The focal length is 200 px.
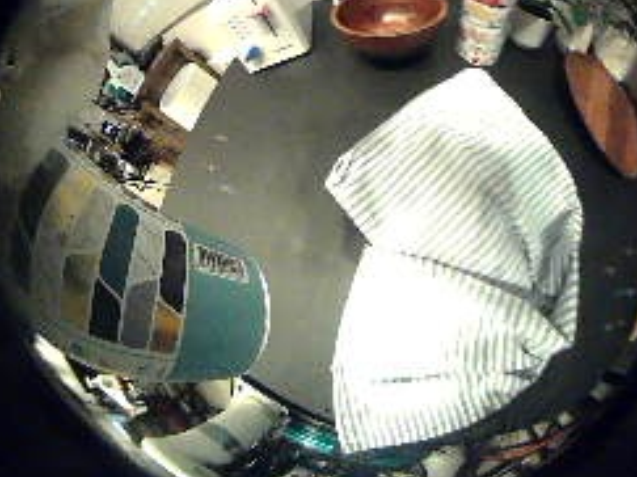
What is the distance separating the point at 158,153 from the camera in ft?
4.692

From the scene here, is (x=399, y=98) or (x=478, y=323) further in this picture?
(x=399, y=98)

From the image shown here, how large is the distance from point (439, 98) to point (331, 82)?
0.194m

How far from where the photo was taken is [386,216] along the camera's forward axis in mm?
237

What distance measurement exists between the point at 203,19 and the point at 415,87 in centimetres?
108.4

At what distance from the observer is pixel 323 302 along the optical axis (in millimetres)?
275

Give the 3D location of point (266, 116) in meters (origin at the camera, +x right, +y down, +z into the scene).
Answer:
(-0.109, -0.227, 0.326)

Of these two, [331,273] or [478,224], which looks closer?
[478,224]

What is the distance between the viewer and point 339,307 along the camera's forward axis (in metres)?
0.266

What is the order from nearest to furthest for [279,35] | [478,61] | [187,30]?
[478,61]
[279,35]
[187,30]

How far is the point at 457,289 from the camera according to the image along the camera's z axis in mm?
195

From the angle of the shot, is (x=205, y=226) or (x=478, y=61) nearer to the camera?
(x=478, y=61)

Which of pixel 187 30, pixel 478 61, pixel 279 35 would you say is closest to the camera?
pixel 478 61

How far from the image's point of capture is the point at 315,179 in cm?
28.2

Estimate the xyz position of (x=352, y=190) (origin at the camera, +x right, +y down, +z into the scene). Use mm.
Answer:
(44, -60, 245)

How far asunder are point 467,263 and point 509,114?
0.223 metres

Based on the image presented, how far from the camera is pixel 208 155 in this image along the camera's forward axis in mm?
384

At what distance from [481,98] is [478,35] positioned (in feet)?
0.340

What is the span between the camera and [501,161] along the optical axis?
0.581ft

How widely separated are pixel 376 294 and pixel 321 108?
0.971 feet

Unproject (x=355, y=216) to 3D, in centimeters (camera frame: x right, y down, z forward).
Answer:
(4.6, -2.7, 24.7)

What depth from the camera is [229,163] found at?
1.160 ft

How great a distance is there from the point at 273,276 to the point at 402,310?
0.595 feet
